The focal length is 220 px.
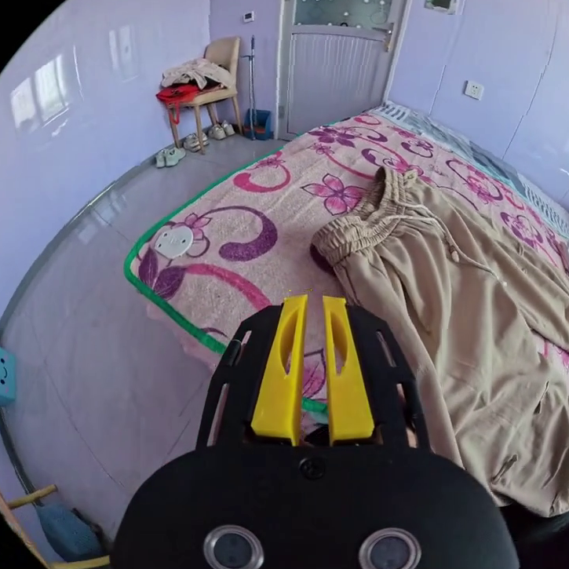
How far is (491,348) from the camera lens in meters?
0.265

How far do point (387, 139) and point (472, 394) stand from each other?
94.7cm

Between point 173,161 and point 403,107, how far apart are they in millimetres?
2088

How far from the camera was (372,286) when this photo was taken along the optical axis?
29.5 cm

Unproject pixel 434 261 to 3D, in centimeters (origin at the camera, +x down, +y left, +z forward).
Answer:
(-4.6, -27.3, 34.3)

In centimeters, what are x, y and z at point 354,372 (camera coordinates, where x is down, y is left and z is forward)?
(3.2, -2.5, 7.4)

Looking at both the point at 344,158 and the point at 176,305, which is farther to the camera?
the point at 344,158

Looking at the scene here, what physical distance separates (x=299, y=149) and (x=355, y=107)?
1.499 metres

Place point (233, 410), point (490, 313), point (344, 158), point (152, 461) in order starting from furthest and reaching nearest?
point (152, 461), point (344, 158), point (490, 313), point (233, 410)

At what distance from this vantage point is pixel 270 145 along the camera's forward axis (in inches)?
82.31

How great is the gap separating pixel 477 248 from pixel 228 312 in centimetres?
53.8

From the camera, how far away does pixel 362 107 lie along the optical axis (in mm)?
1434

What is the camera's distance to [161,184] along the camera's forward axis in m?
1.761

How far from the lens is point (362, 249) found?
330 millimetres

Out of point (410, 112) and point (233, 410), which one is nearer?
point (233, 410)

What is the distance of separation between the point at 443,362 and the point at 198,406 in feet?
3.175

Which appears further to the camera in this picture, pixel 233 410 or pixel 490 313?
pixel 490 313

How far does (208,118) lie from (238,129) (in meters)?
0.485

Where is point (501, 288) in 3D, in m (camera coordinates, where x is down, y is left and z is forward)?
(0.001, -0.440, 0.307)

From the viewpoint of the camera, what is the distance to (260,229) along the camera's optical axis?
0.413 metres

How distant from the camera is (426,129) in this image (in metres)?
0.961

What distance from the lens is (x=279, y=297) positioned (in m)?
0.335

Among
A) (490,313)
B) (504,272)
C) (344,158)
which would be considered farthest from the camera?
(344,158)
